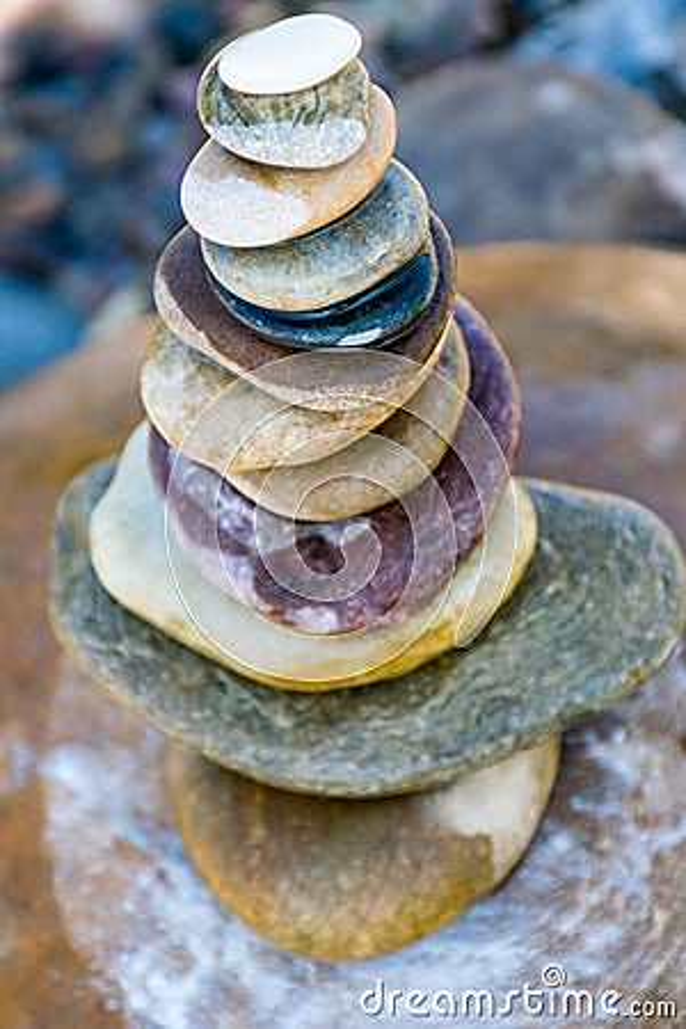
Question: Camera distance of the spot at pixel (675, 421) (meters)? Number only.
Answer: 0.716

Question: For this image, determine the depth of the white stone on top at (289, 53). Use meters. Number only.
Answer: 0.488

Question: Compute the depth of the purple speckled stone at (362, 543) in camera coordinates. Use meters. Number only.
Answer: 0.544

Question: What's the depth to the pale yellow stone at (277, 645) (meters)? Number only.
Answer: 0.557

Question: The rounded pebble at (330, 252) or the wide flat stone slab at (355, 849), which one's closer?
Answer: rounded pebble

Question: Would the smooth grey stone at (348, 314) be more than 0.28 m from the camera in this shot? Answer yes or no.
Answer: Yes

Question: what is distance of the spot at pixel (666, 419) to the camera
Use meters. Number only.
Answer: 0.717

